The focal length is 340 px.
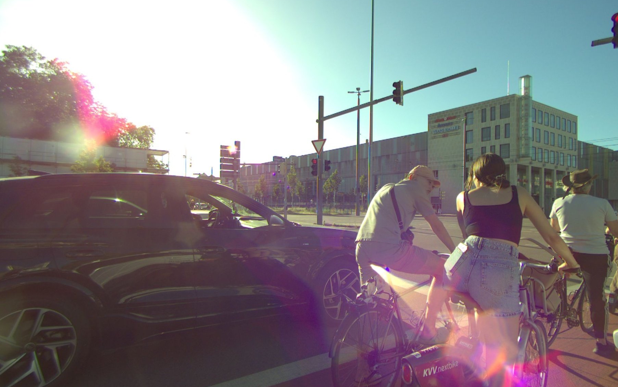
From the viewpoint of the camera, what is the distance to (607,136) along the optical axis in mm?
27558

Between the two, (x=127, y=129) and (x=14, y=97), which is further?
(x=127, y=129)

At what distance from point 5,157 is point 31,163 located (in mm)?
2307

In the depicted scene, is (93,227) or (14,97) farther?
(14,97)

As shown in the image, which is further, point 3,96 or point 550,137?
point 550,137

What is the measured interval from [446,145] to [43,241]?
75550 millimetres

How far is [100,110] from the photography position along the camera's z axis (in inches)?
1976

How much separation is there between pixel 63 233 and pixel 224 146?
31210mm

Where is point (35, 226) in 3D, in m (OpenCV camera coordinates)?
(-2.07, 0.24, 2.51)

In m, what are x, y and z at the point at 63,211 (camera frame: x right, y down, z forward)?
(-1.94, 0.13, 2.63)

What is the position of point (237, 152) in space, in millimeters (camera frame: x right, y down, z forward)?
(-7054, -3849, 33245)

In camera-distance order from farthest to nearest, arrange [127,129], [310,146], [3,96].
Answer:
[127,129] > [3,96] > [310,146]

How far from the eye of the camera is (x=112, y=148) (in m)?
43.5

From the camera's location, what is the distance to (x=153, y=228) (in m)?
2.94

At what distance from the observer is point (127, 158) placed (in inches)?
1750

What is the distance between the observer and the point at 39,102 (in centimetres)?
4442

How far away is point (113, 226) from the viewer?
275 centimetres

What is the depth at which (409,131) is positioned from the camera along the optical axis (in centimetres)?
7849

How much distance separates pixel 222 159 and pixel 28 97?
3279 cm

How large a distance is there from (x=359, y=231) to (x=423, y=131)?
3088 inches

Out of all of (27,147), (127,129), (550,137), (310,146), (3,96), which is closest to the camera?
(310,146)

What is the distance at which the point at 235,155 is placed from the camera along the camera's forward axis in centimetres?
3313

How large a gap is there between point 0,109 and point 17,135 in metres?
10.4
